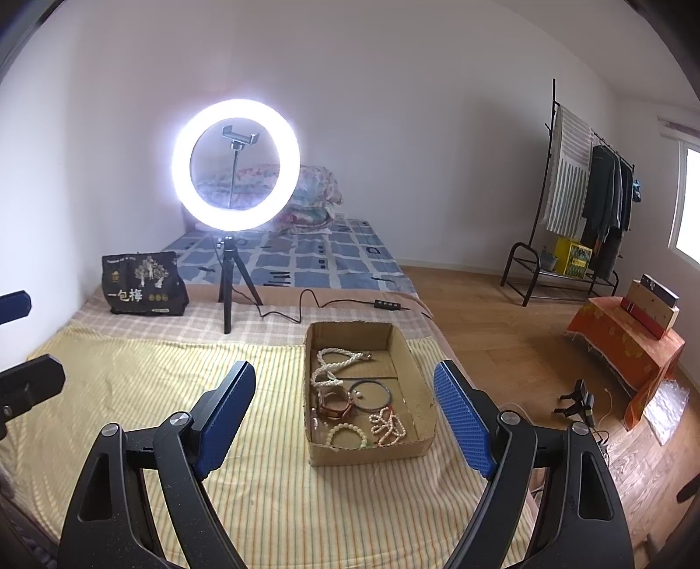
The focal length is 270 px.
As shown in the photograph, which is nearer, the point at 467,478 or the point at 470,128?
the point at 467,478

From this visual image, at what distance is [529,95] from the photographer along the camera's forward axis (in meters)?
1.320

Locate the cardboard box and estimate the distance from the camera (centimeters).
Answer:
(411, 385), 40.7 centimeters

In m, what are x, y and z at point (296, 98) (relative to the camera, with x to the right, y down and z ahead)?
(-0.298, -1.203, 1.356)

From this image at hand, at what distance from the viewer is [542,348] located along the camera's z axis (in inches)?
44.36

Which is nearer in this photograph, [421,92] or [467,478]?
[467,478]

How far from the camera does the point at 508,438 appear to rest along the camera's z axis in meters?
0.061

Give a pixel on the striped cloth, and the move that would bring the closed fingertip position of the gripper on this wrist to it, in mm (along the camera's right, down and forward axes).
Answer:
(153,394), offset (-321, 137, 215)

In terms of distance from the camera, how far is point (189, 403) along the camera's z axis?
1.147 ft

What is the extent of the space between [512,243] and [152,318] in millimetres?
2388

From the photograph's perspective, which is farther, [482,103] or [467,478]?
[482,103]

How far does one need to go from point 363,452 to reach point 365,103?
1.784 meters

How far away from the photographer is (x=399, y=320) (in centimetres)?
64.2

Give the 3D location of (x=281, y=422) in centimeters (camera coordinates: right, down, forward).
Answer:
(-9.3, 19.3, 35.6)

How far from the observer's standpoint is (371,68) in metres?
1.285

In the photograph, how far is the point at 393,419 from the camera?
371 millimetres

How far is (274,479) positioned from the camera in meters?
0.271

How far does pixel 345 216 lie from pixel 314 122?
0.667 m

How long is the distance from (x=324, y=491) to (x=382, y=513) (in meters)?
0.078
